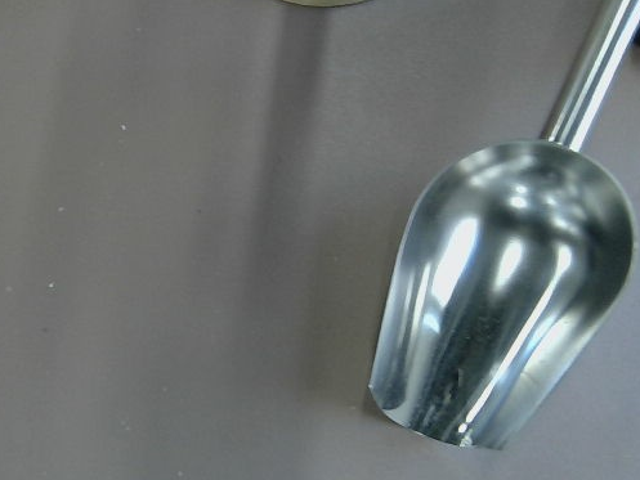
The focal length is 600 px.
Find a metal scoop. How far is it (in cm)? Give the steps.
Location: (514, 261)
Edges: (473, 153), (628, 268)
Size in pixels = √((628 - 473)² + (268 - 153)²) = 193 px
Physical size ≈ 8.5 cm
Depth = focal length × physical size / size in pixels = 600 × 8.5 / 193 = 26.4 cm
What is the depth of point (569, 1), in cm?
31.3
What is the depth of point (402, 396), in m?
0.29
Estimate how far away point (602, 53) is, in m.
0.26
